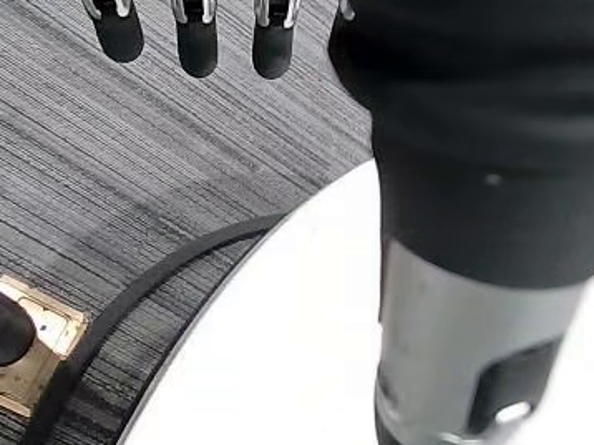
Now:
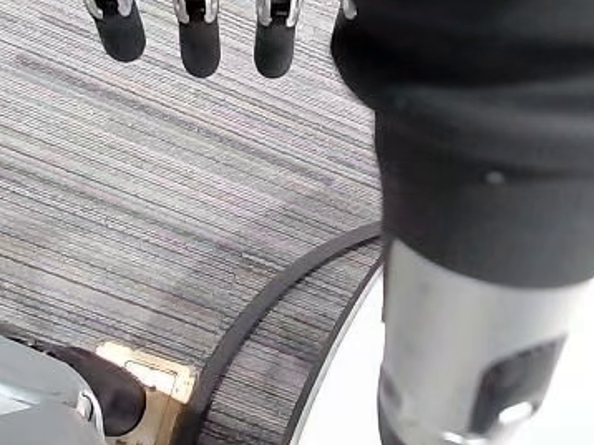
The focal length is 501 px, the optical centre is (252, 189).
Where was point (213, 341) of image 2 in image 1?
[112, 293]
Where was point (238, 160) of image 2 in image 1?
[173, 128]
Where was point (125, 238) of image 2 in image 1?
[44, 178]
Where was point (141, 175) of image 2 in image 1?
[75, 121]
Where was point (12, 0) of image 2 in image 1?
out of view
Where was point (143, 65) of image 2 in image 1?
hidden
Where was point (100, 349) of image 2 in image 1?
out of view
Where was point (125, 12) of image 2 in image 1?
on the gripper
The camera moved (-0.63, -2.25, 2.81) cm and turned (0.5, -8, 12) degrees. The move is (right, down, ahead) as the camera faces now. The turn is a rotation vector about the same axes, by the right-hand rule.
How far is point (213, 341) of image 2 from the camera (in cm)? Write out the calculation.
Match in image 1: (112, 293)
Lens distortion: small
Without the rotation = (112, 293) rotated by (-0.5, 8, -12) degrees = (209, 314)
Disparity in y = 314 - 341 = -27 px
Pixels from centre = 314 - 189 = 125 px
Depth = (focal length * move down - pixels from centre * move ahead) / disparity = (501 * (-2.25) - 125 * 2.81) / (-27) = (-1127.25 - 351.25) / (-27) = -1478.5 / (-27) = 54.8 cm
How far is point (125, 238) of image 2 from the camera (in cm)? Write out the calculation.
Match in image 1: (44, 178)
Lens distortion: small
Without the rotation = (44, 178) rotated by (-0.5, 8, -12) degrees = (124, 217)
Disparity in y = 217 - 238 = -21 px
Pixels from centre = 217 - 189 = 28 px
Depth = (focal length * move down - pixels from centre * move ahead) / disparity = (501 * (-2.25) - 28 * 2.81) / (-21) = (-1127.25 - 78.68) / (-21) = -1205.93 / (-21) = 57.4 cm
